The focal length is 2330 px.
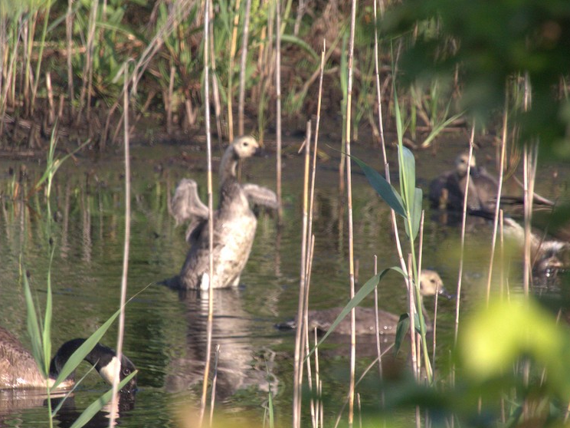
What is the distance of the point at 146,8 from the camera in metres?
24.0

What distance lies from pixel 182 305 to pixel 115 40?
892 cm

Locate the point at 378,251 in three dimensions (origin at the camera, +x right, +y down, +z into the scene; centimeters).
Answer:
(64, 26, 1602)

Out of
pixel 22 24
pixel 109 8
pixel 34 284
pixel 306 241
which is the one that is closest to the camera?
pixel 306 241

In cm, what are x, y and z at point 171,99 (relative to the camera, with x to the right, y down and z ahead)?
(-107, -108, 2198)

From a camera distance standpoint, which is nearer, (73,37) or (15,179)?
(15,179)

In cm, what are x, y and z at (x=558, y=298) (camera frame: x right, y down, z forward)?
(25, 8, 216)

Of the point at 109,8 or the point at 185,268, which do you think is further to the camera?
the point at 109,8

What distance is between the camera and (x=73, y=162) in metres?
20.5

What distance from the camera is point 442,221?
752 inches

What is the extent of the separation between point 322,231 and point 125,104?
36.4 ft

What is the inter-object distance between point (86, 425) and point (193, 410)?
454 mm

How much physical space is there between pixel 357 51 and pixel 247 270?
6.62 metres

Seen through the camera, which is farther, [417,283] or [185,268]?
[185,268]

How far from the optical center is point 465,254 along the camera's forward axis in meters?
2.91

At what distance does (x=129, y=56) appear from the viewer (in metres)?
22.0

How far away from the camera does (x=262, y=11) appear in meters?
20.9

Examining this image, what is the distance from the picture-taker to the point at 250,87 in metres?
21.7

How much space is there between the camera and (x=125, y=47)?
22458 millimetres

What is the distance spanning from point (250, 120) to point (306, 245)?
16.3m

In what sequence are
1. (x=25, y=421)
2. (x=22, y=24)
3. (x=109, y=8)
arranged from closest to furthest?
(x=25, y=421) < (x=22, y=24) < (x=109, y=8)

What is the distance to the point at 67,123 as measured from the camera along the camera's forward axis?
21426mm

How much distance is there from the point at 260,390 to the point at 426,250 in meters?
6.34
